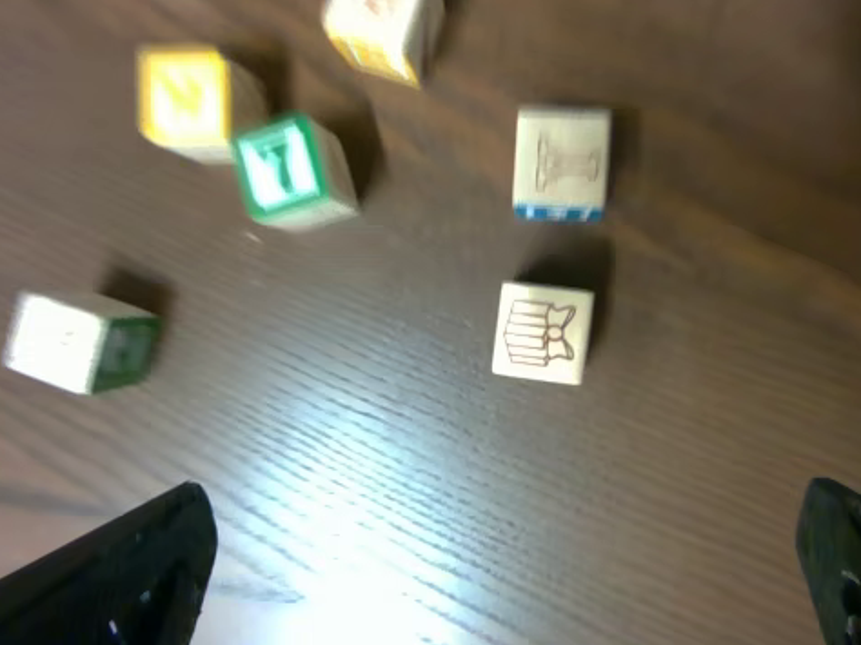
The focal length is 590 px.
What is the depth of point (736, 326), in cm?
21.4
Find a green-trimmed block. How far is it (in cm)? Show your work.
Location: (287, 155)
Edge pixels: (277, 120), (309, 228)
Size in pixels = sqrt((309 - 277)^2 + (228 - 120)^2) = 113 px
True size: about 3.8 cm
Distance = focal length * true size / size in pixels = 590 * 3.8 / 113 = 19.8 cm
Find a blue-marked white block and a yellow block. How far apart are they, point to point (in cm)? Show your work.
Blue-marked white block: at (562, 135), depth: about 18.8 cm
Yellow block: at (186, 95), depth: about 20.1 cm
Gap across the image: about 12.9 cm
Depth gap = 20.1 - 18.8 = 1.3 cm
Straight-line distance = sqrt(gap across the image^2 + depth gap^2) = sqrt(12.9^2 + 1.3^2) = 13.0 cm
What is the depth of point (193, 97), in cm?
20.0
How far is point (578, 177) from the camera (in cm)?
18.8
